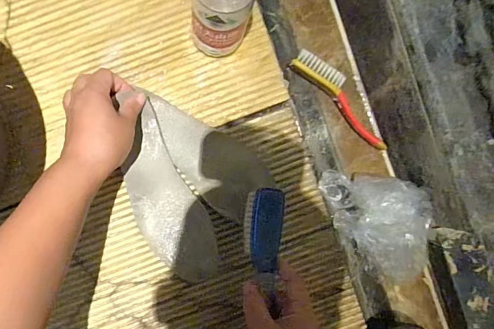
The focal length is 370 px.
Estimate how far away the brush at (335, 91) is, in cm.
46.4
